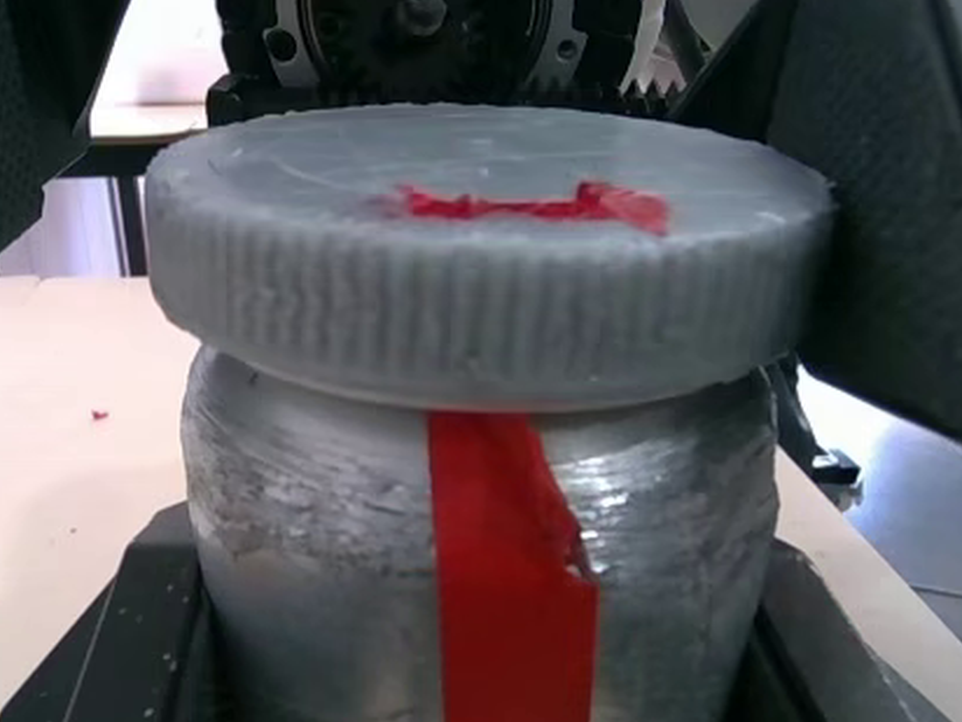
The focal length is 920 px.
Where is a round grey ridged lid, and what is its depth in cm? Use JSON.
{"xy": [290, 262], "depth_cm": 5.4}
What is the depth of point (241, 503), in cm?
6.3
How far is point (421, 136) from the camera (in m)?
0.07
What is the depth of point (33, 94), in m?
0.09
